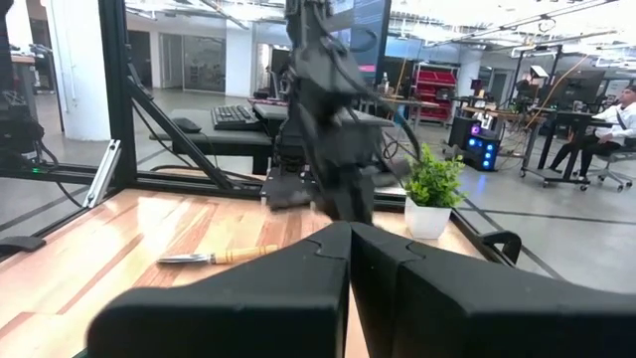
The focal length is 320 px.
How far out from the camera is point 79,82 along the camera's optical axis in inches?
138.80

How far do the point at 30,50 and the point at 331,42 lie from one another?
4564mm

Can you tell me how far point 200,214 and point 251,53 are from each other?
14.171 feet

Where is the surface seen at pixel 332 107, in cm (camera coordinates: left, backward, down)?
(-1.6, -36.4, -8.1)

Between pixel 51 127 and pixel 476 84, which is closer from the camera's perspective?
pixel 51 127

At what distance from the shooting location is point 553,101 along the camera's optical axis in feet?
12.467

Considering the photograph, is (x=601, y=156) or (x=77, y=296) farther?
(x=601, y=156)

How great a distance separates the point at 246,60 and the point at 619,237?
4.497m

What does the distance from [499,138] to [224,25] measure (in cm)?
393.2

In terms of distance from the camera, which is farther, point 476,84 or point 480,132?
point 476,84

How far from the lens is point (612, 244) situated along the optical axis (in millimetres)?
2569

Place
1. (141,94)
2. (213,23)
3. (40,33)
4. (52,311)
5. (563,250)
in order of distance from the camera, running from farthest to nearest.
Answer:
(213,23), (40,33), (563,250), (141,94), (52,311)

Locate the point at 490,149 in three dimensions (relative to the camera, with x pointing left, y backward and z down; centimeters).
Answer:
(-220.6, -412.2, -38.4)

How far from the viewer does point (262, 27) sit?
4.412 meters

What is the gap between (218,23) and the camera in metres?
4.351

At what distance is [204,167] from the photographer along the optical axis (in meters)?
0.691

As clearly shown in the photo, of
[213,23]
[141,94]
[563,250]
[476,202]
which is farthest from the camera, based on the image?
[213,23]

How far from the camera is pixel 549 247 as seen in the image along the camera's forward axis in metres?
2.415

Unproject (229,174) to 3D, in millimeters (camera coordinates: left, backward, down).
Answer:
(232, -841, -13)

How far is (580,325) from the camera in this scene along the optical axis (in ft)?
0.136

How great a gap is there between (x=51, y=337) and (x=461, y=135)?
15.630 feet

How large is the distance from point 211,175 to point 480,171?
4338 millimetres

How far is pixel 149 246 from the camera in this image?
0.497m
